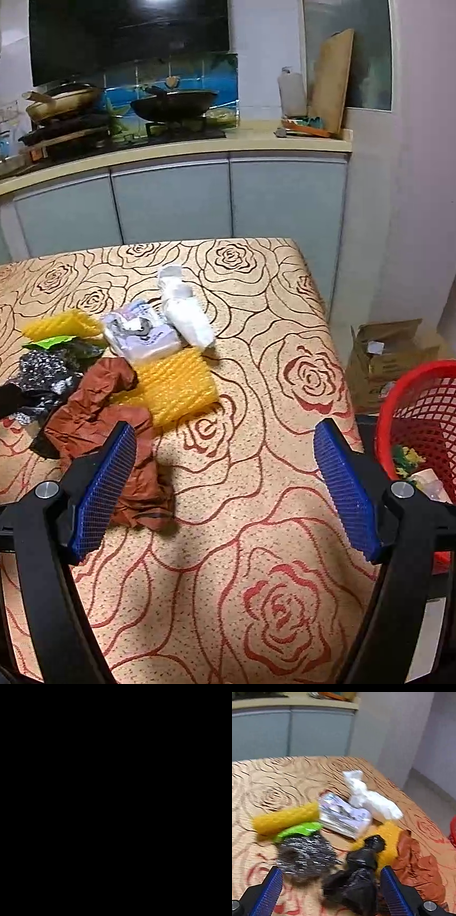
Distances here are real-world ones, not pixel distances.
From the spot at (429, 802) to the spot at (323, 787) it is 70.4 in.
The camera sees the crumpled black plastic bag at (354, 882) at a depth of 5.4 in.
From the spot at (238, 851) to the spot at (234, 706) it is 30.9 in.
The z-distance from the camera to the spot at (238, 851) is 7.2 in.
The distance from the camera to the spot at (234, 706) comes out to 25.5 in.
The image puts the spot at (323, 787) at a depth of 13.0 in.
